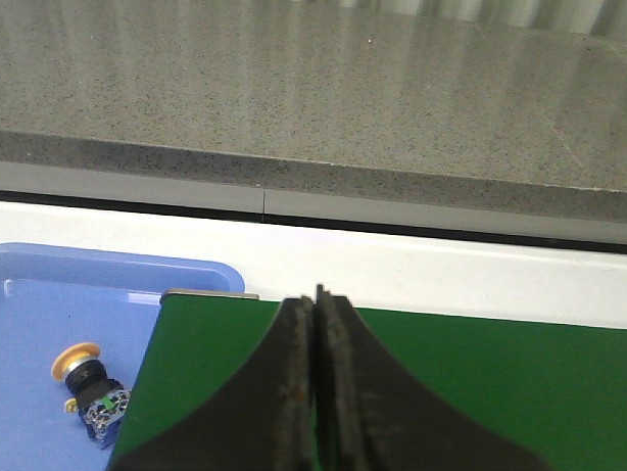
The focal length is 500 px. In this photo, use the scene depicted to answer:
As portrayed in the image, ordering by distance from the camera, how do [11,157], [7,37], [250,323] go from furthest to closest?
[7,37]
[11,157]
[250,323]

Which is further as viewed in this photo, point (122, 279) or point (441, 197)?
point (441, 197)

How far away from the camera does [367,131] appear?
24.42 inches

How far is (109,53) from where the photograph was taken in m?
0.723

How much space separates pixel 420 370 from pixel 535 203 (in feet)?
0.999

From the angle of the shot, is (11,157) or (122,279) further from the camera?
(11,157)

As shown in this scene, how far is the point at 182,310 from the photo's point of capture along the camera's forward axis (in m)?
0.405

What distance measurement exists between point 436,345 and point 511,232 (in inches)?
10.98

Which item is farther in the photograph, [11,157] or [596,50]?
[596,50]

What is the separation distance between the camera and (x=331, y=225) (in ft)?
2.047

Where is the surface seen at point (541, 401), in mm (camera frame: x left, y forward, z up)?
(-166, 374, -120)

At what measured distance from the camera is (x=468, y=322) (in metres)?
0.425

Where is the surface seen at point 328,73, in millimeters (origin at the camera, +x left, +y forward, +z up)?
(-23, 756, 248)

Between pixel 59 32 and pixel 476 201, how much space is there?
0.670m

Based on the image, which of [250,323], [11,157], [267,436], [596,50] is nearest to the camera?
[267,436]

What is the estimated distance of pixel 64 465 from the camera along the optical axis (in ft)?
1.219

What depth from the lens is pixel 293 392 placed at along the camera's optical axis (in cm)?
7.8

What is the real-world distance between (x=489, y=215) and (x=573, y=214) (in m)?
0.096

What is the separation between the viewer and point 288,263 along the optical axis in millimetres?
561

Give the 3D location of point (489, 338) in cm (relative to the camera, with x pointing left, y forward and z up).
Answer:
(-14.4, 41.5, -8.4)

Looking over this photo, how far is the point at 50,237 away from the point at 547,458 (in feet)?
1.687

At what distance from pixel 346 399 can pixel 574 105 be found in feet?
2.637

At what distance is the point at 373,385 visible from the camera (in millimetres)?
79
